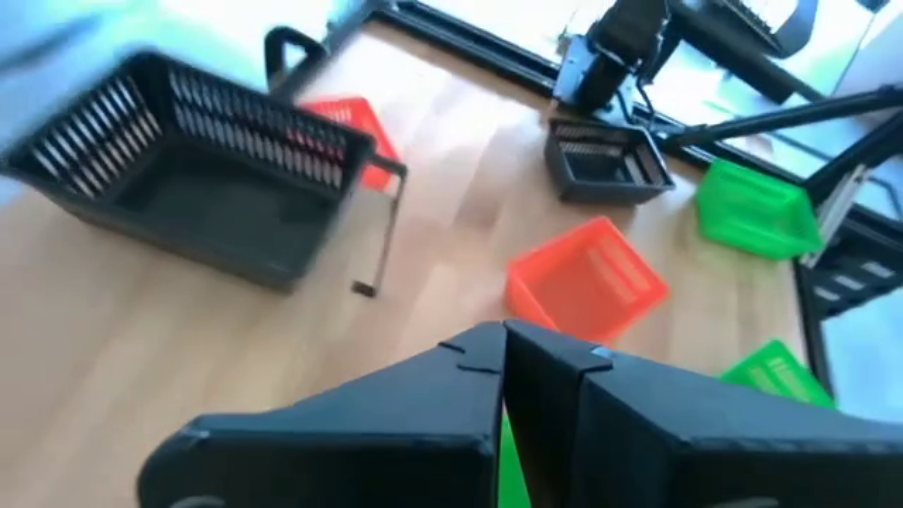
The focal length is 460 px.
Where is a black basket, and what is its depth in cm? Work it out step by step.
Pixel: (603, 157)
Edges: (546, 160), (664, 165)
Span in pixels = √((664 − 546)² + (165 − 160)²) = 118 px
Real span ≈ 16.6 cm
Distance from the camera = focal length × real span ÷ span in pixels = 460 × 16.6 ÷ 118 = 64.7 cm
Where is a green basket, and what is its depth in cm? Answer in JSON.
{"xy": [769, 203], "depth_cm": 70.0}
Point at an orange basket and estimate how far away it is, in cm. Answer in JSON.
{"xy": [584, 287], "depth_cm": 53.4}
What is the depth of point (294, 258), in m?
0.288
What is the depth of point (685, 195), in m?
0.700
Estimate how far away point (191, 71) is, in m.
0.302
